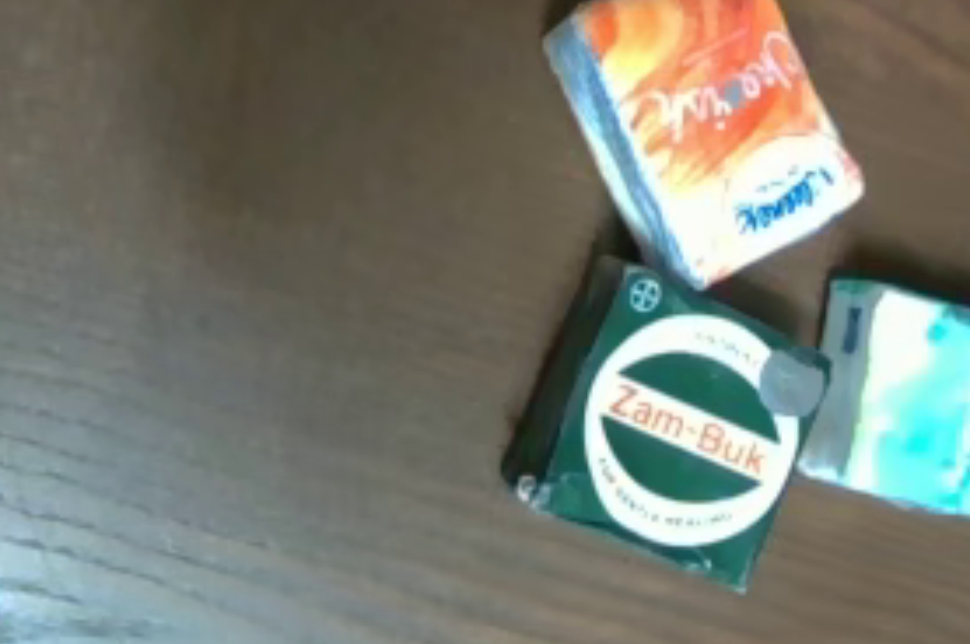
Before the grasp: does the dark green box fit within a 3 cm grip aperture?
no
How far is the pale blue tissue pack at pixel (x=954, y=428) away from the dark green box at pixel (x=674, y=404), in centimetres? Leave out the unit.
7.5
